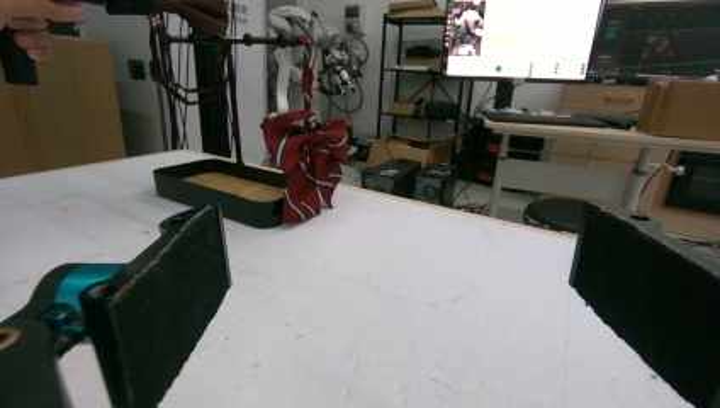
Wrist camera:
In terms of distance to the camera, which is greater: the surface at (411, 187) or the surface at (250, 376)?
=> surface at (411, 187)
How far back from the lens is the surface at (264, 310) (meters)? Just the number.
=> 0.26
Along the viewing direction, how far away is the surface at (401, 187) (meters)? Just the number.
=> 1.73
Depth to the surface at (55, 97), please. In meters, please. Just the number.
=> 1.62
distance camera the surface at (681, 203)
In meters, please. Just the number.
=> 1.99
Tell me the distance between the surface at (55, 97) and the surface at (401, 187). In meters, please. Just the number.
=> 1.60
